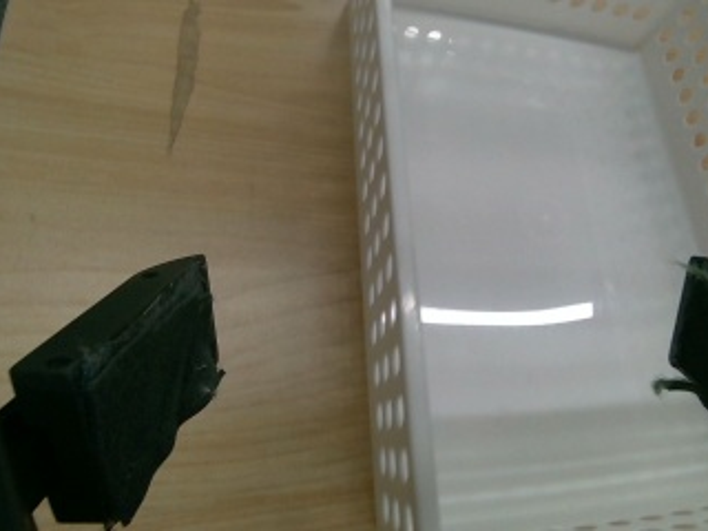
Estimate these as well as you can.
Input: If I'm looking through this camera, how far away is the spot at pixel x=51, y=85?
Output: It's about 21.4 centimeters away.
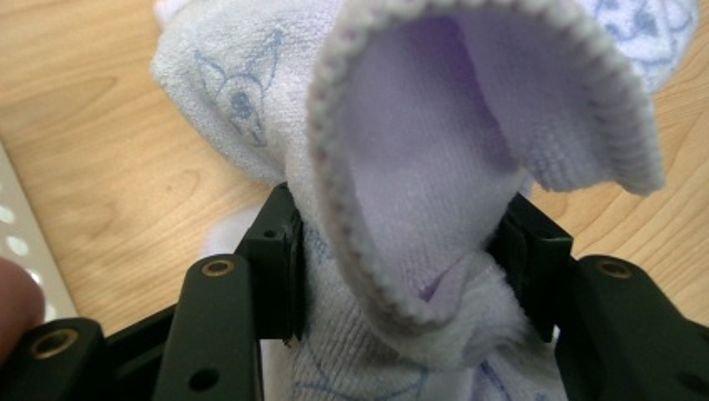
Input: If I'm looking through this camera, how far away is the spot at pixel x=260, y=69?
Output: It's about 8.6 centimeters away.
